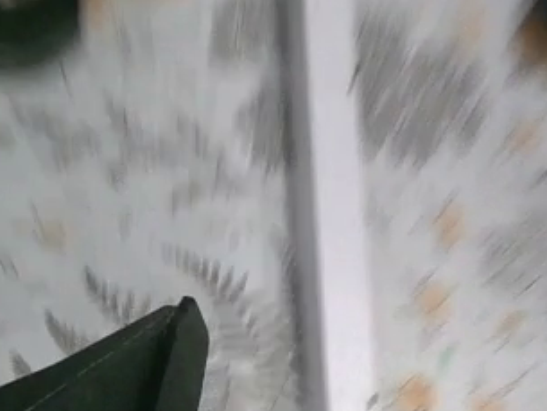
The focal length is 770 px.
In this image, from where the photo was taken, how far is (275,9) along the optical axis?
337 mm

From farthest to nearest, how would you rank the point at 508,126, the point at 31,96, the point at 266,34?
the point at 508,126
the point at 266,34
the point at 31,96

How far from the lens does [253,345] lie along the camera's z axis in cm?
31.8

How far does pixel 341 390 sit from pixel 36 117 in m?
0.156

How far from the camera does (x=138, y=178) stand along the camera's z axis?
315 millimetres

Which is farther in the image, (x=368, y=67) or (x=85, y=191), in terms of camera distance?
(x=368, y=67)

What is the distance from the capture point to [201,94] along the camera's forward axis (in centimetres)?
32.5

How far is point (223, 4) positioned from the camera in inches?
13.06

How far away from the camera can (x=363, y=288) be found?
0.330 meters

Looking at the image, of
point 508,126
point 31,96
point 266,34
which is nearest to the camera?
point 31,96

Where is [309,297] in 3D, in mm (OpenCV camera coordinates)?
(16, 38, 326)

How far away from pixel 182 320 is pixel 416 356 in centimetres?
21.4

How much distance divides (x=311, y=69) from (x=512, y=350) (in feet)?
0.518

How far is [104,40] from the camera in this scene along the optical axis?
31.8cm

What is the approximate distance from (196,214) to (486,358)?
14.5cm

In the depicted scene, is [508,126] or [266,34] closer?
[266,34]

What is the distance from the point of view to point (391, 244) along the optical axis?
0.338 meters

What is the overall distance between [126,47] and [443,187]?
14.6 cm

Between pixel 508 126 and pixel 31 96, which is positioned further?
pixel 508 126

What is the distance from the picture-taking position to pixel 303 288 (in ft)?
1.073

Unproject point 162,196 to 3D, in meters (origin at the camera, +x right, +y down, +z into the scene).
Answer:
(-0.041, -0.003, 0.316)

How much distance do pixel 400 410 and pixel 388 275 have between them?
5.9 cm

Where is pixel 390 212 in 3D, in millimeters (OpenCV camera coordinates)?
(52, 3, 339)
